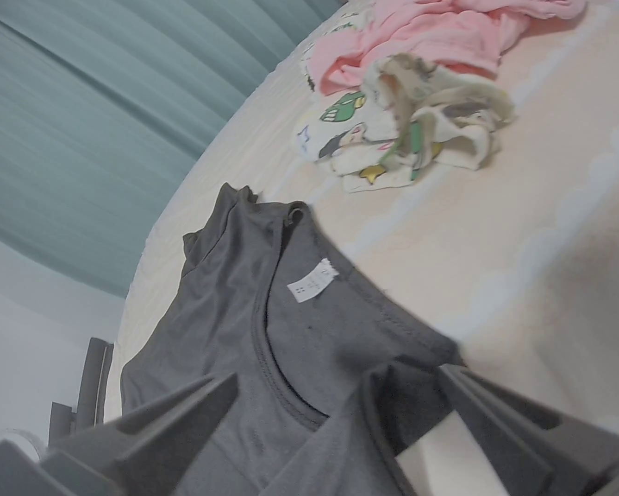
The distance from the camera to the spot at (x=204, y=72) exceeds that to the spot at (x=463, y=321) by 40.7 inches.
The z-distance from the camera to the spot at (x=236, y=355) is 7.4 inches.
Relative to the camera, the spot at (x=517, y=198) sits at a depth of 3.7 inches.
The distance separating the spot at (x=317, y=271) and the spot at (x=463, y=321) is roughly 3.8 inches.
